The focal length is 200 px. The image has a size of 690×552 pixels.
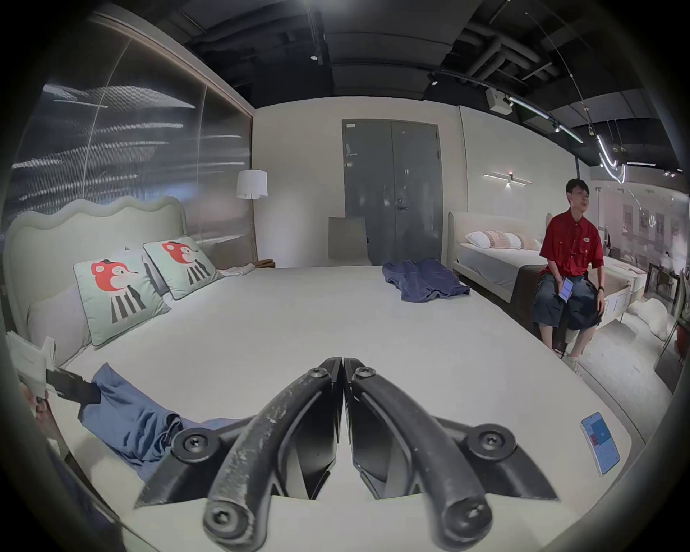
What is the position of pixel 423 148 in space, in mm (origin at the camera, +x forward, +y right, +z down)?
(2450, 1137, -1860)

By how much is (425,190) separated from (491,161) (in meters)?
1.35

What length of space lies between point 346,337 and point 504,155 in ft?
12.71

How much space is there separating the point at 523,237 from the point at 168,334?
374.3 centimetres

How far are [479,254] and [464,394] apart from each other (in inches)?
86.93

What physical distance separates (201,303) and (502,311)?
1246 millimetres

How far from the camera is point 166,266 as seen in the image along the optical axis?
0.82 meters

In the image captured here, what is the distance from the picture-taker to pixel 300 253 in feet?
9.42

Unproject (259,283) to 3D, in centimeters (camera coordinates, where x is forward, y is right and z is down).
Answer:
(104.3, -46.2, 3.6)

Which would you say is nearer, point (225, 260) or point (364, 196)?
point (225, 260)

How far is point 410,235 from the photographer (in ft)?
9.26

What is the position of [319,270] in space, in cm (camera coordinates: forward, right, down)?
(125.1, -15.5, -3.7)

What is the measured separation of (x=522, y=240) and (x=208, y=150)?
4.15 m

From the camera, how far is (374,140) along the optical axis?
2.45 metres

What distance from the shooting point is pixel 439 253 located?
2.88 meters

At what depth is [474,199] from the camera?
258.7 centimetres

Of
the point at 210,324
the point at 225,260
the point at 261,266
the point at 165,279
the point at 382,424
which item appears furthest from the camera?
the point at 225,260

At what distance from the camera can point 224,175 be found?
77.42 inches

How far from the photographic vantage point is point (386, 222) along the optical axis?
2.78 metres

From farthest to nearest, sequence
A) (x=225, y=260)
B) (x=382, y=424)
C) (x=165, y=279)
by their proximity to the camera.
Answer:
(x=225, y=260)
(x=165, y=279)
(x=382, y=424)

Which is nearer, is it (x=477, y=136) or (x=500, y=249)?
(x=500, y=249)

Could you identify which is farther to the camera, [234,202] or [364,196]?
[364,196]

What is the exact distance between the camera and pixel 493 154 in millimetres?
2338
